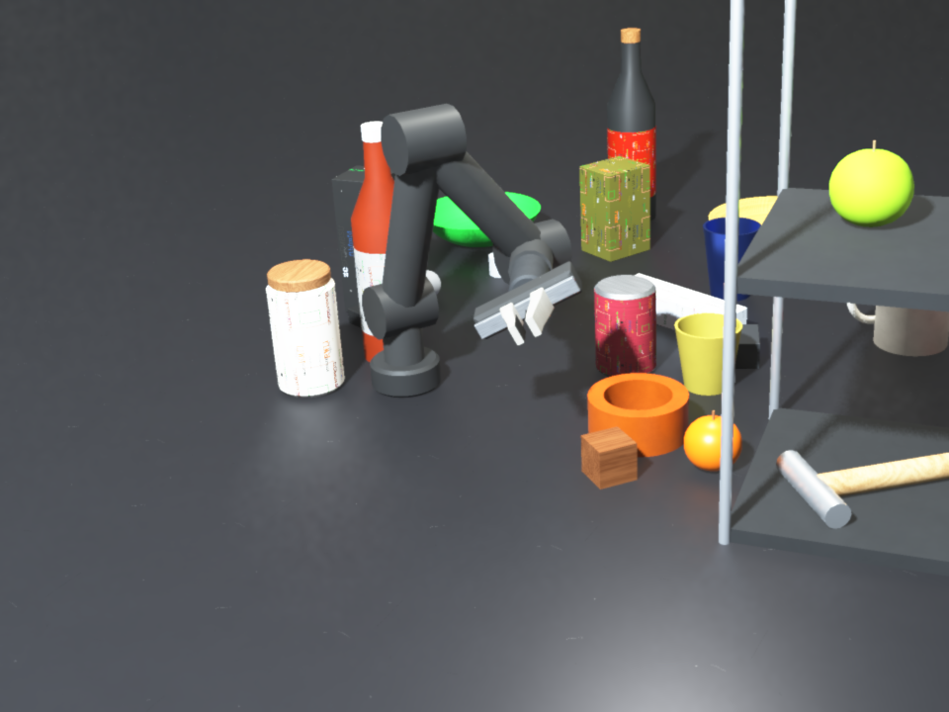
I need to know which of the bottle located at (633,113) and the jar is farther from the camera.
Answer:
bottle
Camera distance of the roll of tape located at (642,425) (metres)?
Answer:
1.41
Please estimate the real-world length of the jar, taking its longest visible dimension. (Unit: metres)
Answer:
0.17
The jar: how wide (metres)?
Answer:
0.08
